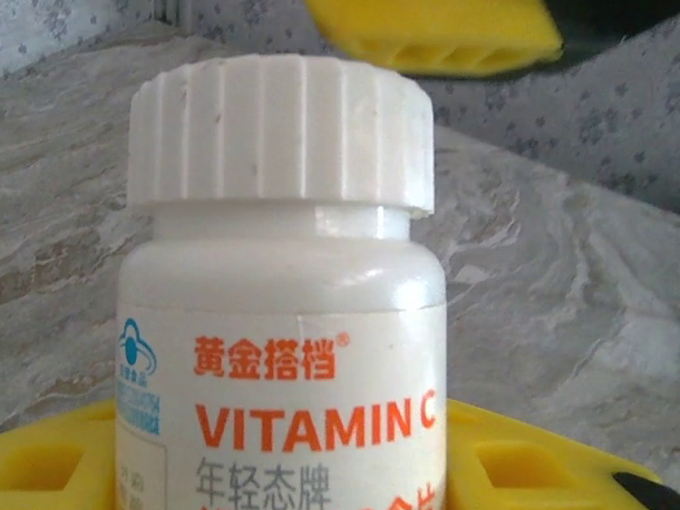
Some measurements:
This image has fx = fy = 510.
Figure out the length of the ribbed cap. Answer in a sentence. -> In the real world, the longest dimension of the ribbed cap is about 3.6 centimetres.
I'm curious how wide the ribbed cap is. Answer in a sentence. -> For the ribbed cap, the width is 1.5 centimetres.
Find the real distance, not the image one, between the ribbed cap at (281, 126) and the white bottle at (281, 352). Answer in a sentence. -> The 3D distance between the ribbed cap at (281, 126) and the white bottle at (281, 352) comes to 2.2 centimetres.
